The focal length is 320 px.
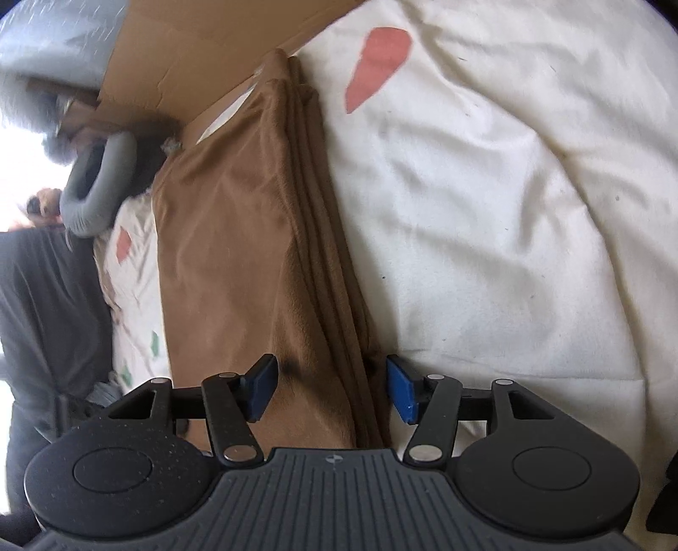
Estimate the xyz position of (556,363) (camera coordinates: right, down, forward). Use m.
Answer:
(0.081, 0.028, 0.094)

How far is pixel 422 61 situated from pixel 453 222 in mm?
108

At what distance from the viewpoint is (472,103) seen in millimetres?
124

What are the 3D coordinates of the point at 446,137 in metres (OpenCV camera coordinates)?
(0.054, -0.076, 0.138)

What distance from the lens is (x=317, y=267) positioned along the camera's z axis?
164 millimetres

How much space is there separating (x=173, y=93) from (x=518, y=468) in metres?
0.64

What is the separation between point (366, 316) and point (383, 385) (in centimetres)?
3.7

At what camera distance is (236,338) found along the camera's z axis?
0.678 ft

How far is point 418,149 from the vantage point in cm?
15.0

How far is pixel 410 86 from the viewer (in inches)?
6.14

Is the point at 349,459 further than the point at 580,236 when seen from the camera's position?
No

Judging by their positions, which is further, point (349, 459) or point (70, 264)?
point (70, 264)

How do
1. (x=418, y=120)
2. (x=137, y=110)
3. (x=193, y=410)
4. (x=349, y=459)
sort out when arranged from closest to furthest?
1. (x=349, y=459)
2. (x=193, y=410)
3. (x=418, y=120)
4. (x=137, y=110)

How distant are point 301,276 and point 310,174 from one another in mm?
71

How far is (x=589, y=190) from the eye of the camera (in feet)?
0.30

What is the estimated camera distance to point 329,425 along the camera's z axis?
123 mm

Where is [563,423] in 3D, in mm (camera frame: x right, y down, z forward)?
(56, 34, 58)

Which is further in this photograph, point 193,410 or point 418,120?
point 418,120

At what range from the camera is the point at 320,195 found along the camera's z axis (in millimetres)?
183

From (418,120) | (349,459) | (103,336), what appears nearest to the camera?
(349,459)

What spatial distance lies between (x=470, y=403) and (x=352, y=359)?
0.07m

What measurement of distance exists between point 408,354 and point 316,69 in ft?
0.80

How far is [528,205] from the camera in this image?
0.11 metres
